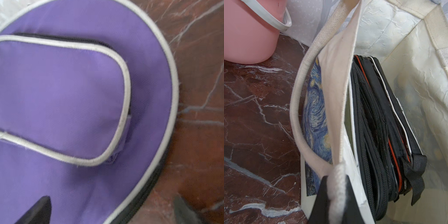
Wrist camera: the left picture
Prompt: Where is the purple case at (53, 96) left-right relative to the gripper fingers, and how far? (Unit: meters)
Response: 0.044 to the left

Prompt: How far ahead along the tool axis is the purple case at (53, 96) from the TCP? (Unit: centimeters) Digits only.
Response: 4.4

